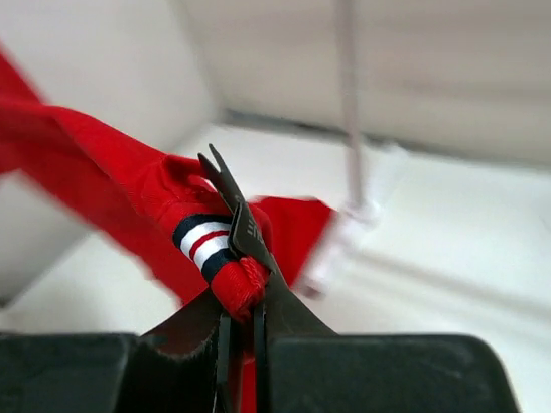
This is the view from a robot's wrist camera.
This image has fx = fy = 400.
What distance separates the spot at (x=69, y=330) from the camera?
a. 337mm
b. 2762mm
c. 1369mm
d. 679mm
d
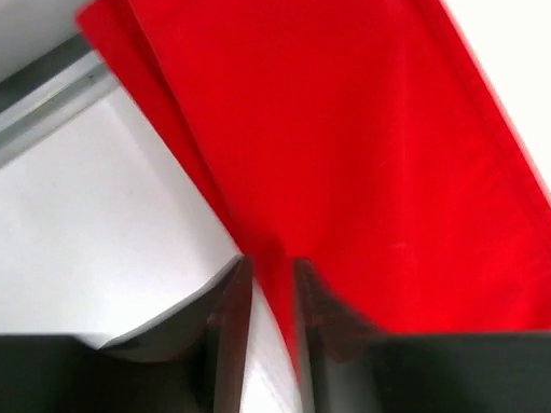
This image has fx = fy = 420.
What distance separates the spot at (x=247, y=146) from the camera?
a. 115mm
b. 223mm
b
